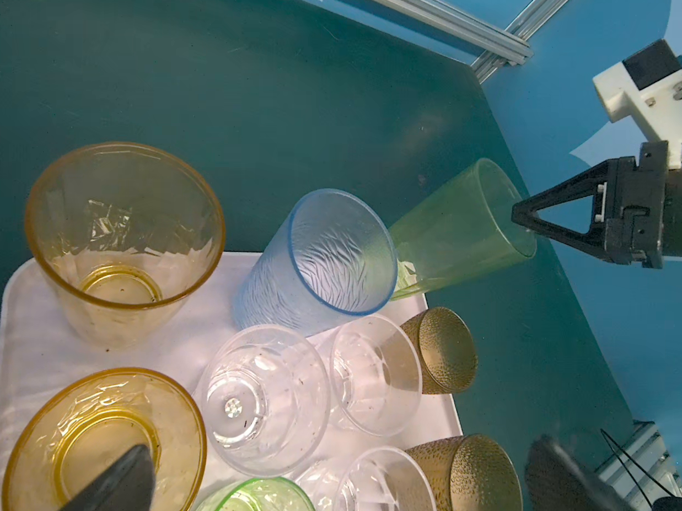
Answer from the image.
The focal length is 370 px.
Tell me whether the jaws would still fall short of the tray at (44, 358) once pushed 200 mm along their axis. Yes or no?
No.
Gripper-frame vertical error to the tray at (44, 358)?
Down 81 mm.
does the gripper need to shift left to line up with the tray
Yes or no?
Yes.
